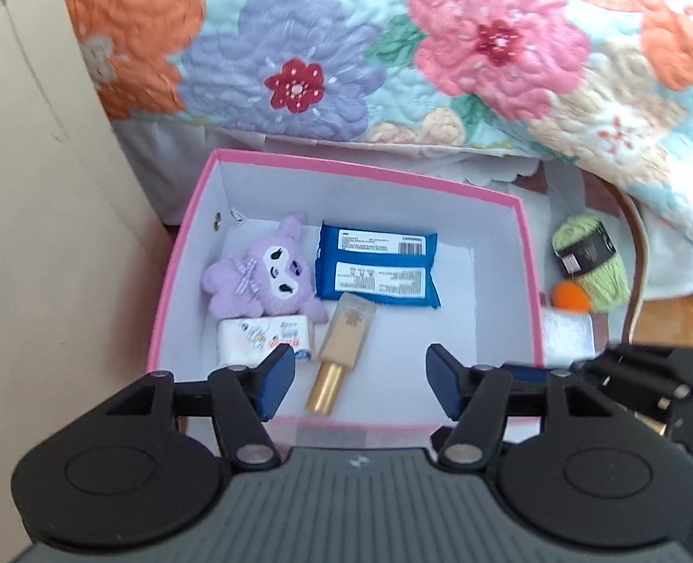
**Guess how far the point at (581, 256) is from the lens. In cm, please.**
33.6

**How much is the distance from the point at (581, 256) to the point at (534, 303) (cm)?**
14.8

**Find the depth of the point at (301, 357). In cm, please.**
29.6

